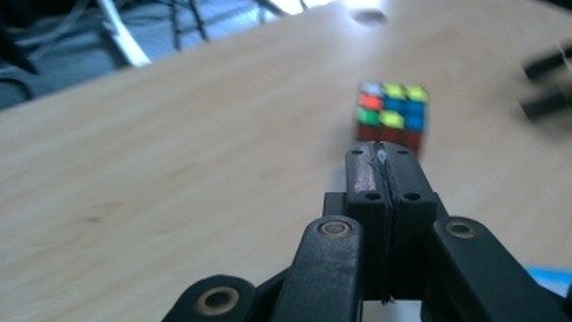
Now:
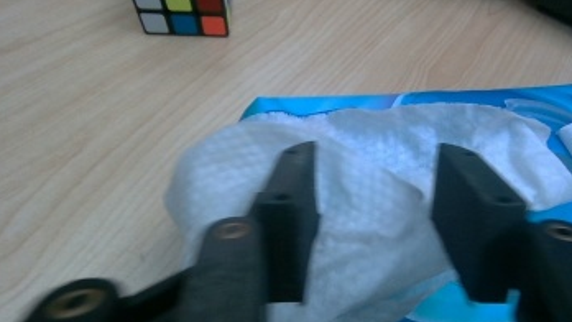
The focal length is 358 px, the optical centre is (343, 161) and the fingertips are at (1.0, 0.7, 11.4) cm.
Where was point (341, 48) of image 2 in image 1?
[509, 193]
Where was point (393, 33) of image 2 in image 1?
[557, 183]
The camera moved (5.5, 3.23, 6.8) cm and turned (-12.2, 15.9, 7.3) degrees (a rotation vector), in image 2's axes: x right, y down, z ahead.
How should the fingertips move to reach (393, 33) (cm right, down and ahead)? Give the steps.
Match in image 1: (557, 183)
Lens distortion: small
Without the rotation = (557, 183) rotated by (12.2, -15.9, -7.3) degrees = (437, 89)
Parallax in y = 89 − 33 = 56 px
Pixels from centre = 89 − 161 = -72 px
Depth = (focal length × move down − pixels from centre × move ahead) ÷ parallax = (358 × 3.23 − (-72) × 6.8) ÷ 56 = (1156.34 − (-489.6)) ÷ 56 = 1645.94 ÷ 56 = 29.4 cm
Right of the camera = (x − centre x) × depth ÷ focal length = (393 − 343) × 29.4 ÷ 358 = 4.1 cm
Down from the camera = (y − centre y) × depth ÷ focal length = (33 − 161) × 29.4 ÷ 358 = -10.5 cm
From the fingertips = (right, down, depth) − fingertips = (4.1, -10.5, 29.4) − (1.0, 0.7, 11.4) = (3.1, -11.2, 18.0) cm
Between the fingers? no
